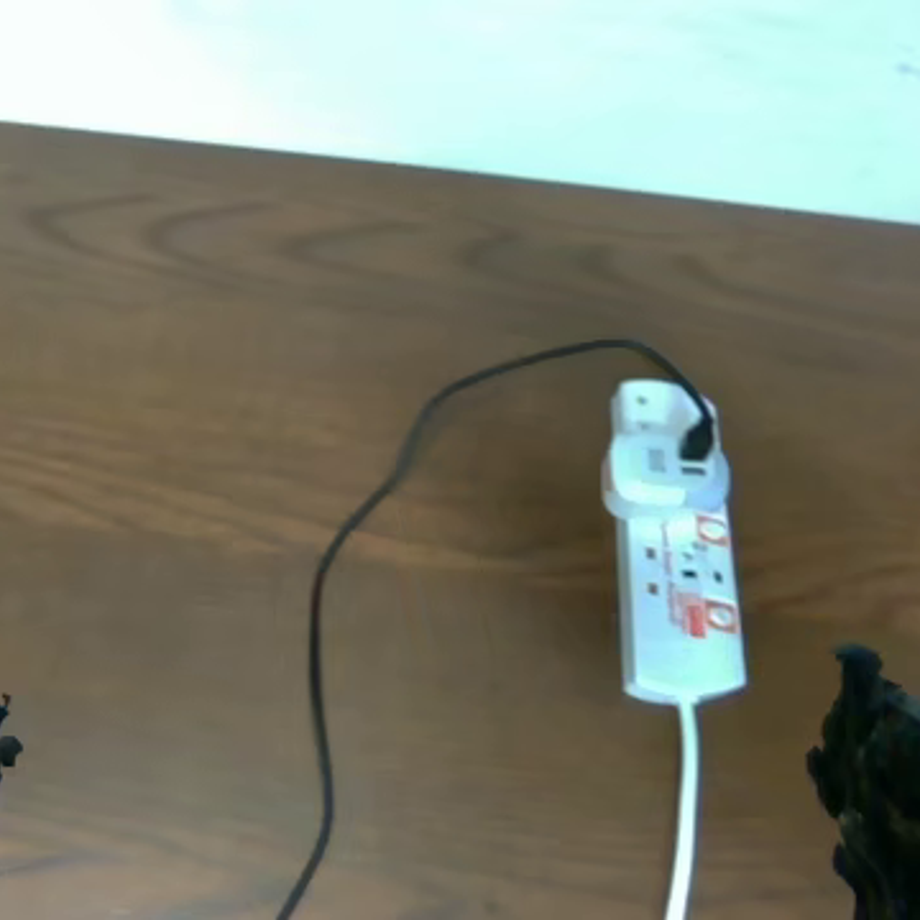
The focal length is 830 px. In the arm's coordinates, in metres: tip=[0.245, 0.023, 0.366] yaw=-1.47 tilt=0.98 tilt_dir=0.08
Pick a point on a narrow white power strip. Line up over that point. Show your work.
Narrow white power strip: pixel (665, 489)
Where the gripper would land: (368, 917)
Error right in the image ≈ 0.166 m
Error up in the image ≈ 0.215 m
Image right, in the arm's axes = (cos(yaw), sin(yaw)) = (cos(-1.47), sin(-1.47)) = (0.101, -0.995)
Image up, in the arm's axes = (-sin(yaw), cos(yaw)) = (0.995, 0.101)
Move = error right × image right + error up × image up = 0.166 × (0.101, -0.995) + 0.215 × (0.995, 0.101) = (0.231, -0.143) m
Target = tip + move = (0.245, 0.023) + (0.231, -0.143) = (0.476, -0.120) m
Distance to move = √(0.231² + (-0.143)²) = 0.272 m
Lined up to begin with (within 0.02 m)? 0.272 ≥ 0.02, so no
